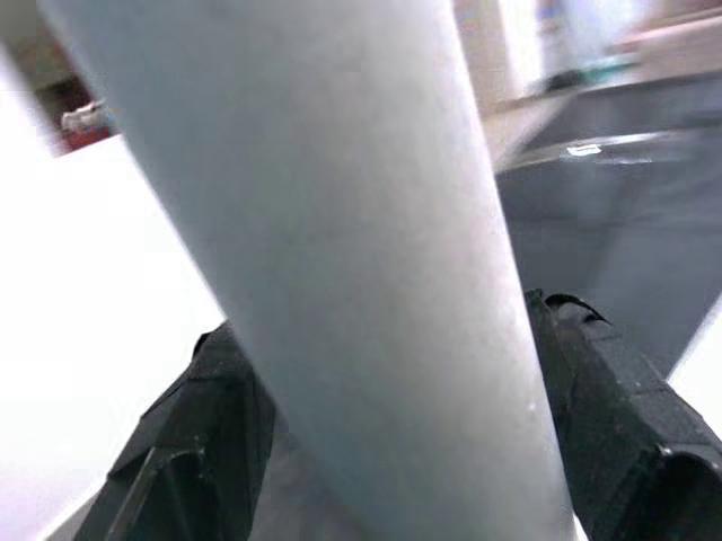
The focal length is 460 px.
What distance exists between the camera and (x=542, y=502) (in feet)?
0.228

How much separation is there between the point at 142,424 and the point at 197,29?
2.07 inches

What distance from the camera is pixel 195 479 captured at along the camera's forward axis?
0.062 meters

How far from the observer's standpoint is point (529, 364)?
6.7cm

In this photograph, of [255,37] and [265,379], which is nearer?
[255,37]

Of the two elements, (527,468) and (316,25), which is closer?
(316,25)

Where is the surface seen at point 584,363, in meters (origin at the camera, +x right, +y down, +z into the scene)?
(0.033, 0.014, 0.067)

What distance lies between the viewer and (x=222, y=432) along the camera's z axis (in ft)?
0.210

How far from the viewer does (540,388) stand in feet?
0.229

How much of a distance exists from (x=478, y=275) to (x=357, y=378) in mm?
20

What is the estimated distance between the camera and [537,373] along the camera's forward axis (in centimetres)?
6.9

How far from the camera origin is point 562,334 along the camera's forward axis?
0.073 m

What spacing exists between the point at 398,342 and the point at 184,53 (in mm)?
39

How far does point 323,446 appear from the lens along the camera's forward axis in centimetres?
6.9

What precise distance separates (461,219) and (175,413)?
0.048 metres

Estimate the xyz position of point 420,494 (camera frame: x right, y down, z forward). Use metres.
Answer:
(0.008, 0.032, 0.064)

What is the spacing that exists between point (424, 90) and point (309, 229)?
0.022 metres

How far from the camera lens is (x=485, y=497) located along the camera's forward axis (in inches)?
2.55

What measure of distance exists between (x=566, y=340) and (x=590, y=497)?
2.3 centimetres

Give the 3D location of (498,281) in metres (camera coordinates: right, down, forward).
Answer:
(0.018, 0.002, 0.060)

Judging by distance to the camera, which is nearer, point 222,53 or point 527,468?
point 222,53
